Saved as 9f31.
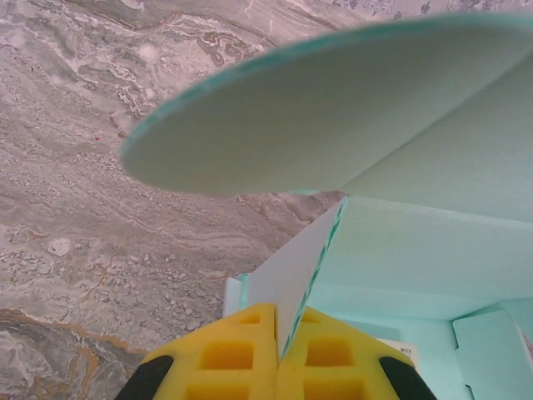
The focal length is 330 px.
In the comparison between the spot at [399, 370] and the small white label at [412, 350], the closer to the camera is the spot at [399, 370].
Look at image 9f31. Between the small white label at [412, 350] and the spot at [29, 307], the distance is 20cm.
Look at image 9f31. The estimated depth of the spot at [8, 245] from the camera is 17cm.
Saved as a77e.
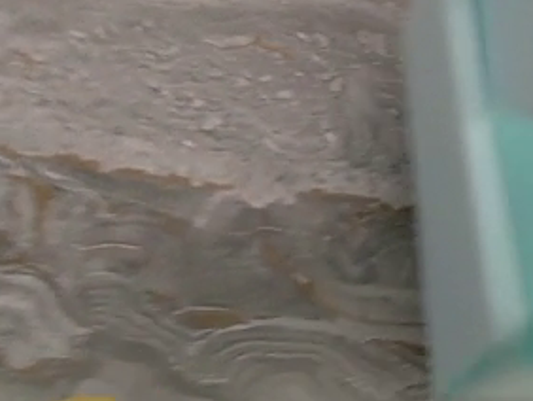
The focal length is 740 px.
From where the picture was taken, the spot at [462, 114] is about 15cm away.
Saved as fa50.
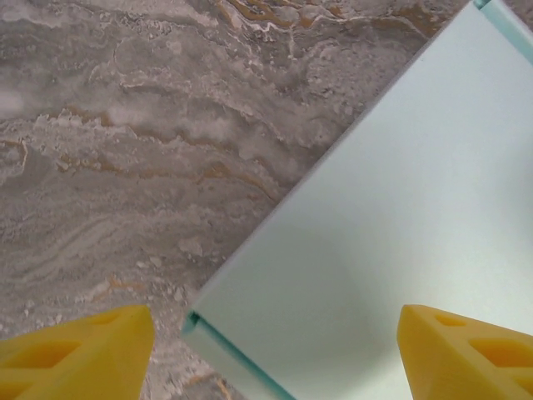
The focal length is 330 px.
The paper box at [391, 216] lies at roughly 11cm from the camera.
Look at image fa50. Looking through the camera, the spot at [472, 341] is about 7cm away.
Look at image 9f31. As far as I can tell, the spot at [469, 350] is 19cm from the camera.
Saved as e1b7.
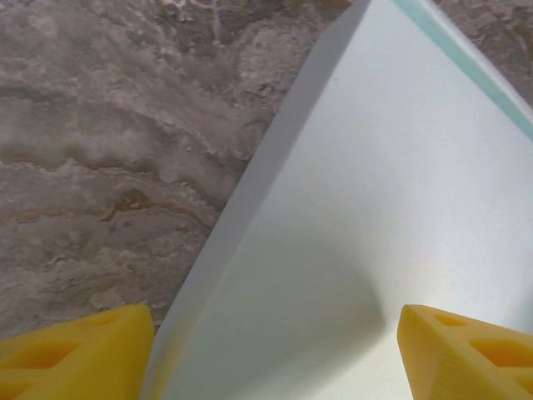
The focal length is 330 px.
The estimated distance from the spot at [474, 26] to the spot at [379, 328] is 15cm.
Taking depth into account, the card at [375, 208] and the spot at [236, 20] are 8cm apart.
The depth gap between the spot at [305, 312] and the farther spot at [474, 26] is 6cm.
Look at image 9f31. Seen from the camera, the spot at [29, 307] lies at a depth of 16cm.
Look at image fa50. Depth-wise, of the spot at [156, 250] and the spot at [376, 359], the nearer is the spot at [376, 359].
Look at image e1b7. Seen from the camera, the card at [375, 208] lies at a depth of 10cm.
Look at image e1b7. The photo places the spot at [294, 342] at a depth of 9cm.
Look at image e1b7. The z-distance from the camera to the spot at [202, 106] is 11cm.
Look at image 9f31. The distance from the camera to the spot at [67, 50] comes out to 24cm.
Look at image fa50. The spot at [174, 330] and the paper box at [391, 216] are 10cm apart.
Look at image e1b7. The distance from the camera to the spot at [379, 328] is 10cm.
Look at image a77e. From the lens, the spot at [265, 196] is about 20cm away.
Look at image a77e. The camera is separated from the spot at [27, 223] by 19cm.
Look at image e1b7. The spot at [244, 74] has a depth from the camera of 12cm.
